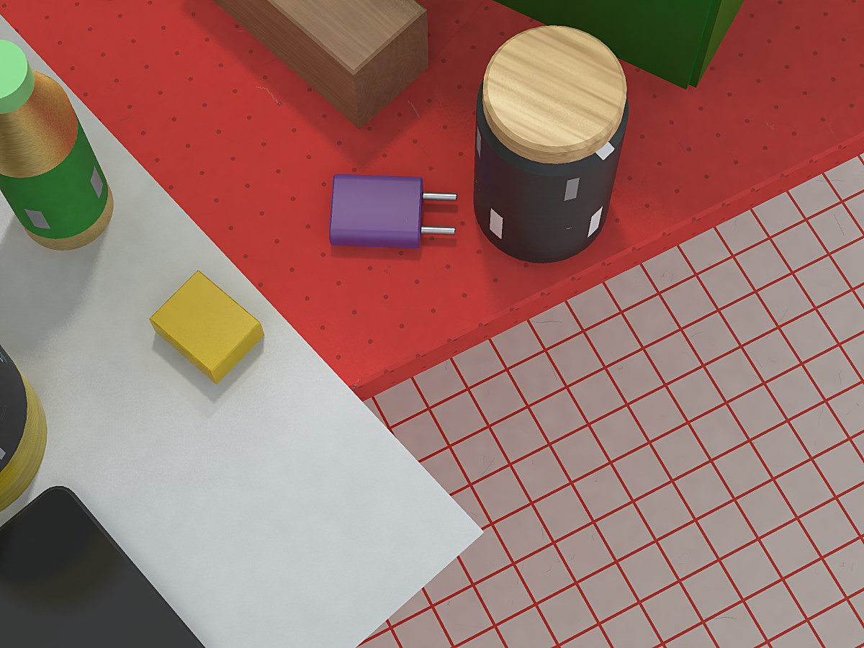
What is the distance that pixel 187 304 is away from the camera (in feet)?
2.603

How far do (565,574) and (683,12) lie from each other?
30.31 inches

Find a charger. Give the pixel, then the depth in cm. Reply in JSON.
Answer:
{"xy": [381, 211], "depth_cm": 81.5}

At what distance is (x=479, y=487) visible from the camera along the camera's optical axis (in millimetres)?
1491

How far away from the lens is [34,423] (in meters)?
0.768

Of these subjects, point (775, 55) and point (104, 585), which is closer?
point (104, 585)

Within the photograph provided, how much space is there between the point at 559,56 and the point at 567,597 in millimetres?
825

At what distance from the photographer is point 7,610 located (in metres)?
0.752

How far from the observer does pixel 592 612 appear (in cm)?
144.9

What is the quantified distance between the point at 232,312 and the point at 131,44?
0.578 feet

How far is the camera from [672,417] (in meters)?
1.513

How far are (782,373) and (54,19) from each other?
87.2 cm

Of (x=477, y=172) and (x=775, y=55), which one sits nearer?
(x=477, y=172)

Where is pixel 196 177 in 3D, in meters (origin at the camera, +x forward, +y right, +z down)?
(0.839, -0.123, -0.077)

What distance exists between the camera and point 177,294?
79.5 cm

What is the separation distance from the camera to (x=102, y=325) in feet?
2.659

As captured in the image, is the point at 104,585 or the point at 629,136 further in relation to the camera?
the point at 629,136

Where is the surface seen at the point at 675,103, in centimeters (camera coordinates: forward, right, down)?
(85.1, 12.9, -11.7)
